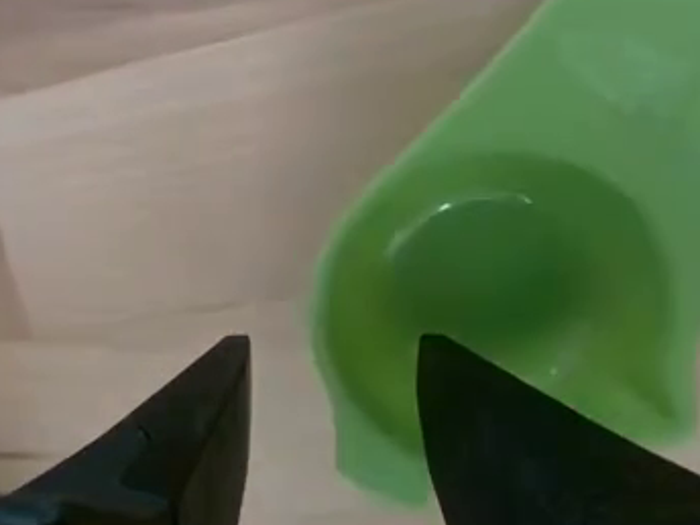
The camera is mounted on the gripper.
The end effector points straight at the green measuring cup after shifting 1.4 inches right and 0.7 inches up.
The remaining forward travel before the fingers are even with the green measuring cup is 0.3 inches.
